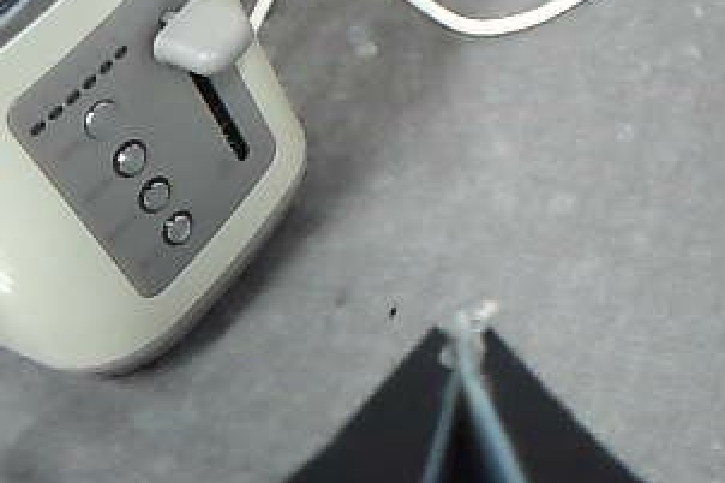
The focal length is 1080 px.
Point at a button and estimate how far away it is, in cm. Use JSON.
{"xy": [200, 37], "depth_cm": 37.3}
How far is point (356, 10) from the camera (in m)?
0.577
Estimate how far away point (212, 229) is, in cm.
43.2
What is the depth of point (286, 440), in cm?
41.8
